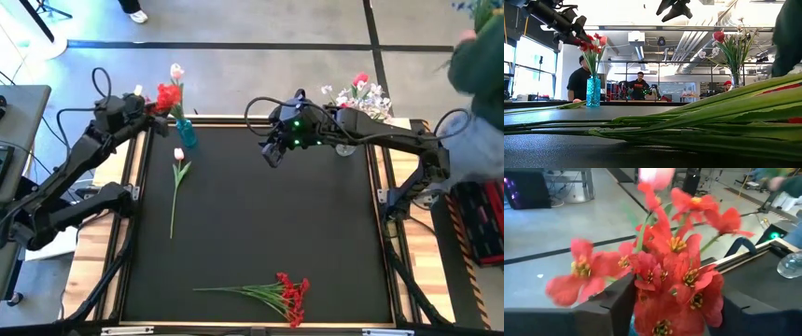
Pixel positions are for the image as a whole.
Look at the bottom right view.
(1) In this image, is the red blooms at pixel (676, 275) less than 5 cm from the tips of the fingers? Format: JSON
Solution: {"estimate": true}
